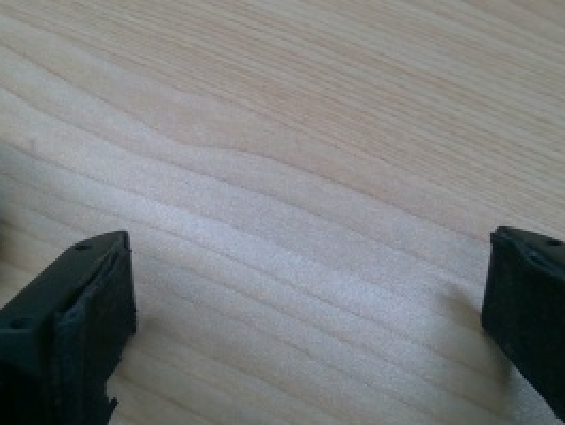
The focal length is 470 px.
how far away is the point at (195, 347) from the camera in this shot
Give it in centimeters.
10.1 cm
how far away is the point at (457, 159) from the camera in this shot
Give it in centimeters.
12.9 cm
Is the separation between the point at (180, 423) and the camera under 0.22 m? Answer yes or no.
yes
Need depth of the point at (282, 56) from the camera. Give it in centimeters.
14.7 cm
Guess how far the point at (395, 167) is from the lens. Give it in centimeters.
12.7 cm
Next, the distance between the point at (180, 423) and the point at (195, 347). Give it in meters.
0.016 m
